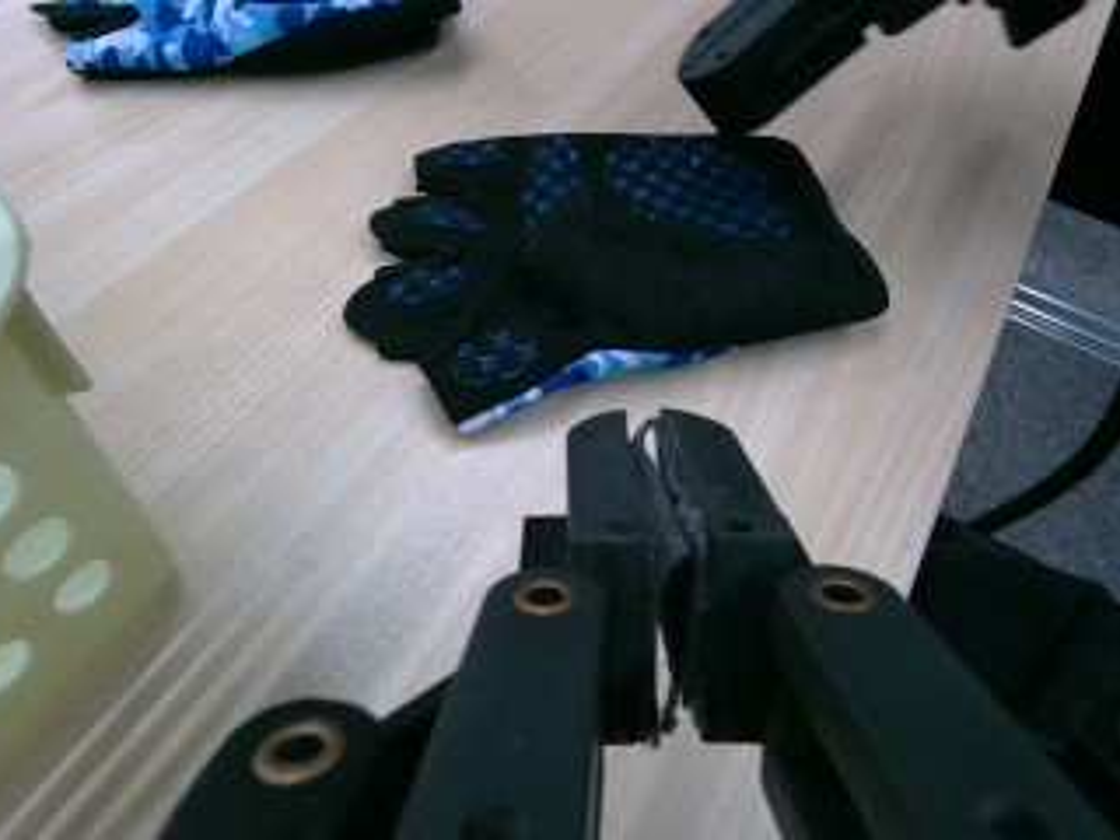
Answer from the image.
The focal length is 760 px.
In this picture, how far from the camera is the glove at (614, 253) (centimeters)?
18.2 cm.
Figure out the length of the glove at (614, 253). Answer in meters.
0.130 m.
